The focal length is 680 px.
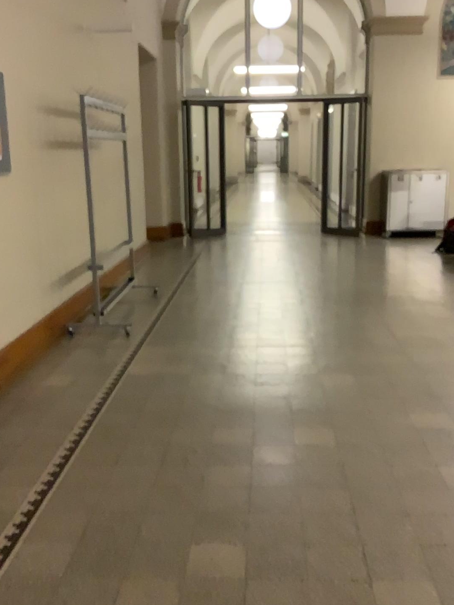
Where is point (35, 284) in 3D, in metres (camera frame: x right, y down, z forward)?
(-1.29, -0.12, 4.59)

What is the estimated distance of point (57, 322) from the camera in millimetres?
4942

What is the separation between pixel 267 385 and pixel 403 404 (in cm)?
79

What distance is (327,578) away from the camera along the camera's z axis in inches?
86.4

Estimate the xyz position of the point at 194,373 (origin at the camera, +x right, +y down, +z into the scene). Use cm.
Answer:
(-20, 43, 420)

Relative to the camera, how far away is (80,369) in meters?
4.29

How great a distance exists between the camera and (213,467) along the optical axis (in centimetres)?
296

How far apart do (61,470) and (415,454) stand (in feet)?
5.12

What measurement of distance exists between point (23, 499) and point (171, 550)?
2.34 feet

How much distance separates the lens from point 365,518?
8.34 ft

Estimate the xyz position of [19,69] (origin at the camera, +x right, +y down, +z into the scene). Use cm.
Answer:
(-130, -147, 424)

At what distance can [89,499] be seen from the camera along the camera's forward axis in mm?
2714

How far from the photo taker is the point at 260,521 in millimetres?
2535

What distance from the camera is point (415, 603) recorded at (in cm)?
206

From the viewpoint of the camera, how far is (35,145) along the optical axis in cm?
453
